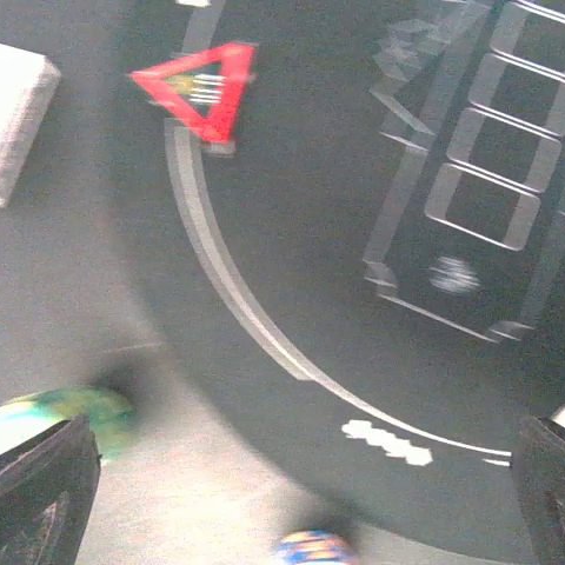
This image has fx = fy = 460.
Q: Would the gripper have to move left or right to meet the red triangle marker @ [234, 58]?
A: left
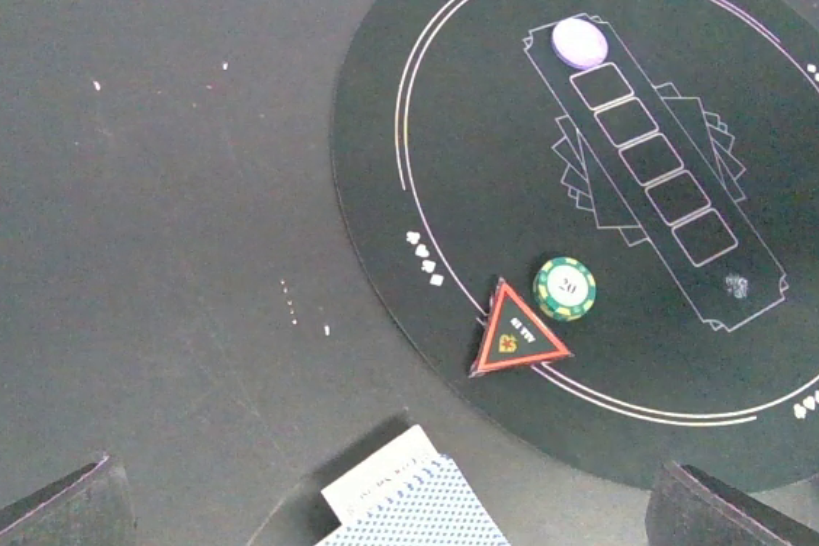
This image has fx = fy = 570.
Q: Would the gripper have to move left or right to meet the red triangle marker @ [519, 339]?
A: right
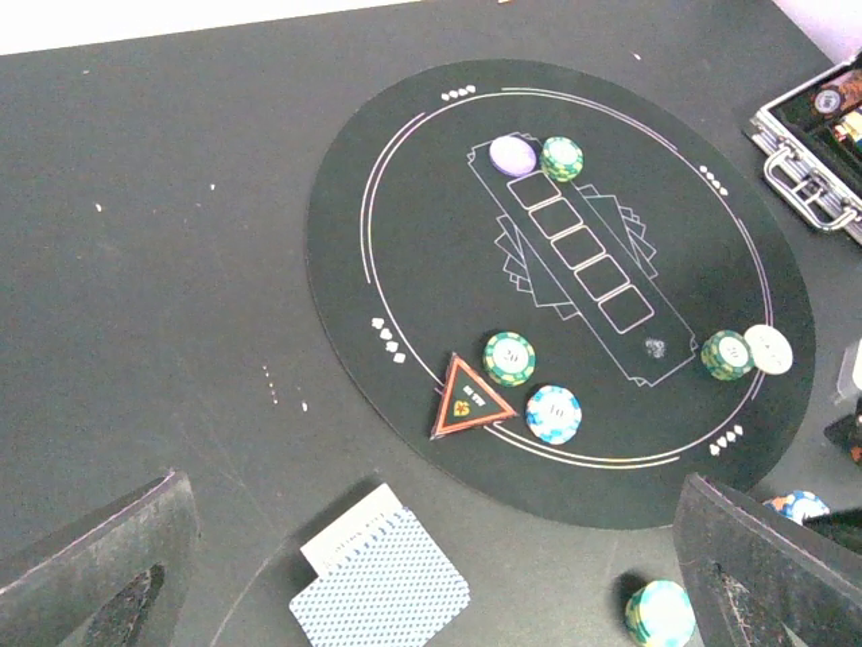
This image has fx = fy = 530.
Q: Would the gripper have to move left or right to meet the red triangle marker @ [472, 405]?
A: right
